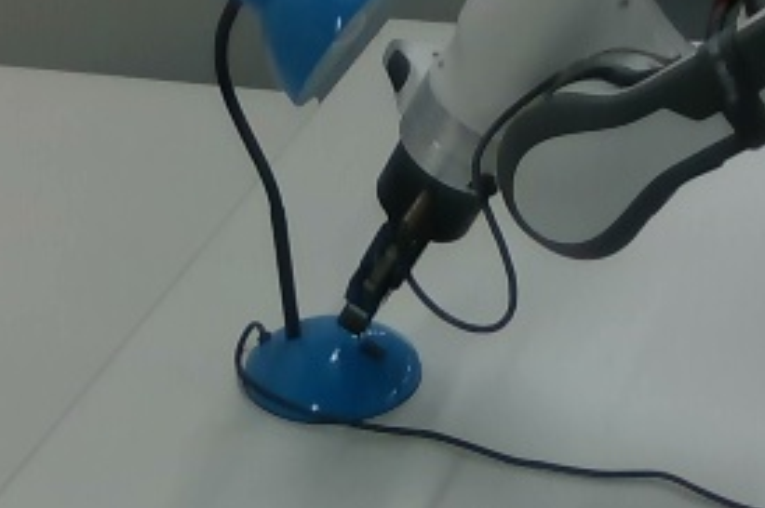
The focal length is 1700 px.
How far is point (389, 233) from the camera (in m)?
1.177
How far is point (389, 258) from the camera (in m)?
1.186
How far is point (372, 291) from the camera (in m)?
1.183
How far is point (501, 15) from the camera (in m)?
1.040
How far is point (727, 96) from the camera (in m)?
0.927
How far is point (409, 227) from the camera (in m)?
1.166
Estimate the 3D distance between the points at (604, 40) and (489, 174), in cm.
12.0
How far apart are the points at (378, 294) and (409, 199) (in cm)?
7.0
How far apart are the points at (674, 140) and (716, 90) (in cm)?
3.6
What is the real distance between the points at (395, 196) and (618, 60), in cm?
19.2
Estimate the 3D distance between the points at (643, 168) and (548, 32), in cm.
12.6
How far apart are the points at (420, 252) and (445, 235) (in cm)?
3.6
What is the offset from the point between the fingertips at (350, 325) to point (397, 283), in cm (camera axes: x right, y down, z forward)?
3.2, -2.4, -6.5
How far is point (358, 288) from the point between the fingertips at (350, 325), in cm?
10.4
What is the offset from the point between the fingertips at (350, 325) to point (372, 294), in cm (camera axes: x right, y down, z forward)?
1.2, -1.2, -10.4
